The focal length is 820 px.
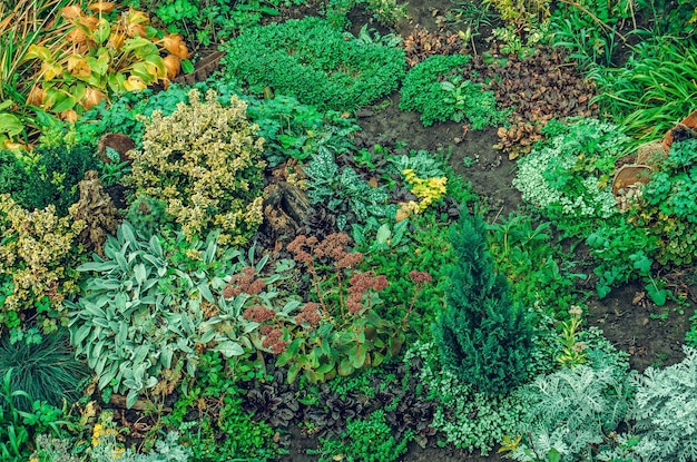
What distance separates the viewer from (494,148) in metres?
8.11

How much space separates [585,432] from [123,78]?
235 inches

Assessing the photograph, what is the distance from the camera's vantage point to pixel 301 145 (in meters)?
7.84

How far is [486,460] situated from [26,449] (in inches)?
139

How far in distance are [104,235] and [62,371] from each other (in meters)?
1.19

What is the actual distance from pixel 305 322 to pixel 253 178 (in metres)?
1.57

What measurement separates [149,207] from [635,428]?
424 centimetres

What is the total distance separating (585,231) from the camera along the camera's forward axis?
7.18 meters

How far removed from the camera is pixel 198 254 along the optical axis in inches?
272

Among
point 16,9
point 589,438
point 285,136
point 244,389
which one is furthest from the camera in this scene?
point 16,9

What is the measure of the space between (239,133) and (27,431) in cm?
309

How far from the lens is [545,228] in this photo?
24.1 ft

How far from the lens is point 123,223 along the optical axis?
709cm

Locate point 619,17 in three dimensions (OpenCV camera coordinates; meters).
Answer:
(2.92, -2.30, 8.78)

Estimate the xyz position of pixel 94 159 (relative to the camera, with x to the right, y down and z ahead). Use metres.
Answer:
(-2.27, -0.64, 7.30)

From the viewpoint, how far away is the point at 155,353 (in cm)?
649

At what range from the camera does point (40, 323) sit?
678 centimetres

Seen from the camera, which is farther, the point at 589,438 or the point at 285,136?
the point at 285,136

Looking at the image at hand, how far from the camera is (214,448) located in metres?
6.14

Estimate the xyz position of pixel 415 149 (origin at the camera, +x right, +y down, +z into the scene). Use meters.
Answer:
(0.68, -0.82, 8.28)

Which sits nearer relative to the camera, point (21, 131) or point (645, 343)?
point (645, 343)

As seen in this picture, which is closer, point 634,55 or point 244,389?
point 244,389

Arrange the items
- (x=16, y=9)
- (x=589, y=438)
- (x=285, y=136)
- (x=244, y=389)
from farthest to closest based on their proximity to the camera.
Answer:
(x=16, y=9) → (x=285, y=136) → (x=244, y=389) → (x=589, y=438)
